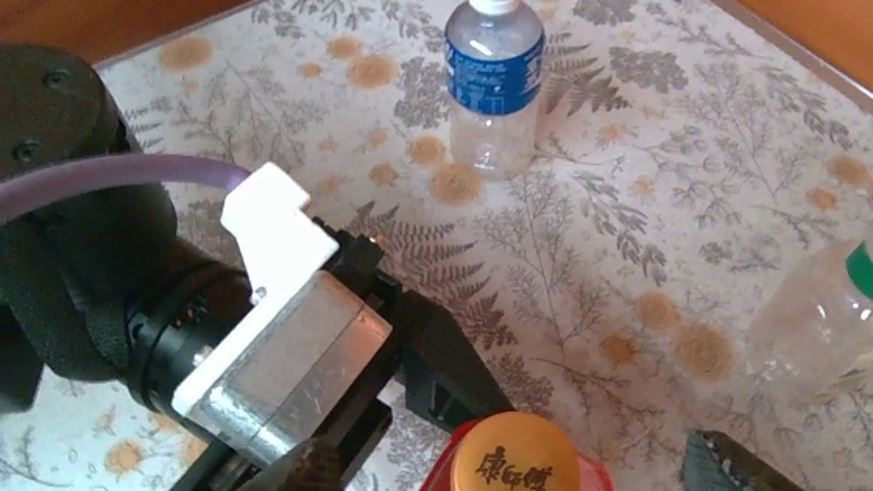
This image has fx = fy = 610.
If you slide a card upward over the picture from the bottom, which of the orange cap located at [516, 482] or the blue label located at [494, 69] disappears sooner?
the orange cap
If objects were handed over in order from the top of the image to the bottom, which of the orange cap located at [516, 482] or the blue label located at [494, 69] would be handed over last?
the orange cap
